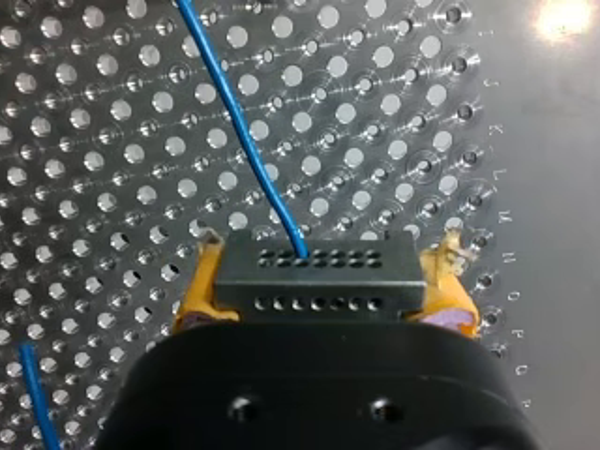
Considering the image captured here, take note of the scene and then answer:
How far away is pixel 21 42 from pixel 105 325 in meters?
0.141

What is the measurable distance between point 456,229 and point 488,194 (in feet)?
0.071

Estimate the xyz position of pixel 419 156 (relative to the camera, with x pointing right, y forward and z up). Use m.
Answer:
(0.054, 0.252, 0.031)

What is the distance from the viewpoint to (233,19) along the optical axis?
0.243 metres

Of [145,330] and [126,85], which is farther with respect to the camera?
[145,330]

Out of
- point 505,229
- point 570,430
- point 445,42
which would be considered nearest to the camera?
point 445,42

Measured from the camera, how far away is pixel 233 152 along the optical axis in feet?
0.852

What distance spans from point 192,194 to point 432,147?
0.372 feet

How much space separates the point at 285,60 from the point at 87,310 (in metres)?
0.162

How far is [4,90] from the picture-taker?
0.263m

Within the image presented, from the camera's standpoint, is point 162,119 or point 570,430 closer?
point 162,119

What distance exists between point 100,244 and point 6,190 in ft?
0.167

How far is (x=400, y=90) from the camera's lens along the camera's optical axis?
245 mm

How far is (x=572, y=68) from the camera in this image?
234 mm

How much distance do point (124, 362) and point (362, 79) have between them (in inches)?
7.43

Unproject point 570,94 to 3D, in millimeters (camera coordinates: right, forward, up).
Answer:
(115, 237, 55)

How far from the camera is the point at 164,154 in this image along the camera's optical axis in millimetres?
263

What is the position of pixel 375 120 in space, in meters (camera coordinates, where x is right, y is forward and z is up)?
(0.034, 0.249, 0.046)

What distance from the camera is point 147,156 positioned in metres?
0.265

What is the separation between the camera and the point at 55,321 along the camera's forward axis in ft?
0.970

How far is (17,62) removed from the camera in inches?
10.17

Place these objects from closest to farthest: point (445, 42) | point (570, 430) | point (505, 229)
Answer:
point (445, 42), point (505, 229), point (570, 430)

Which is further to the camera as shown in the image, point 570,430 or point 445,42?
point 570,430
